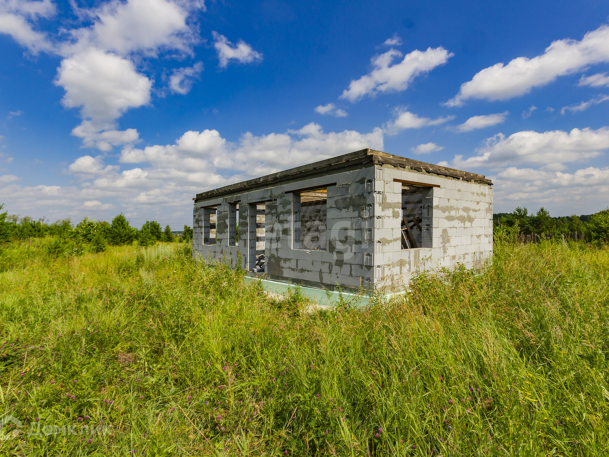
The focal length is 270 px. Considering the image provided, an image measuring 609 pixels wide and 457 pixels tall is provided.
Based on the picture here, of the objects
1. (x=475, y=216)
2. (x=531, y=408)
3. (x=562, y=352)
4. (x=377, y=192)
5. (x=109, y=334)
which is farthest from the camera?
(x=475, y=216)

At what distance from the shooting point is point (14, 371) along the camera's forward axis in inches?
123

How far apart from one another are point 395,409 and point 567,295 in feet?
11.8

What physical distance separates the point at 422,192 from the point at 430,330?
6.46 meters

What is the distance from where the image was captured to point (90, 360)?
10.6ft

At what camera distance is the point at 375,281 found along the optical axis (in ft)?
21.3

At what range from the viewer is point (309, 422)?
87.6 inches

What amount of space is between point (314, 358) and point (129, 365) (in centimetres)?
235

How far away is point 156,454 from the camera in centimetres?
194

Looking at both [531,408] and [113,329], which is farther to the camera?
[113,329]

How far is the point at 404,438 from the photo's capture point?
6.73ft

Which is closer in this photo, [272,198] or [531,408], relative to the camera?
[531,408]

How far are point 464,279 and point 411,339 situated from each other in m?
3.49

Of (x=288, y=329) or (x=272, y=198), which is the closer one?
(x=288, y=329)

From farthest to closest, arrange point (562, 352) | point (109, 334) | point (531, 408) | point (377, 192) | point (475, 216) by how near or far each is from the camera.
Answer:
1. point (475, 216)
2. point (377, 192)
3. point (109, 334)
4. point (562, 352)
5. point (531, 408)

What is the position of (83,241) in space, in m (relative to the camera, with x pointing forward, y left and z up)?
(18.64, 14.65, -0.89)

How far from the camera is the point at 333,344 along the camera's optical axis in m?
3.21

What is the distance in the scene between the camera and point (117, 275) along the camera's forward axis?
27.6 ft

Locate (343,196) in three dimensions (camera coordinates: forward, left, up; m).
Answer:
(7.30, -1.06, 0.86)

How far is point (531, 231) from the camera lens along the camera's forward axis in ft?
81.3

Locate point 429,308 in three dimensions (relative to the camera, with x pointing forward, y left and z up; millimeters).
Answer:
(4025, -1905, -1207)

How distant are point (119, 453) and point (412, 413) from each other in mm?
2225

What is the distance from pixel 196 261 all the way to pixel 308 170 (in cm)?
543
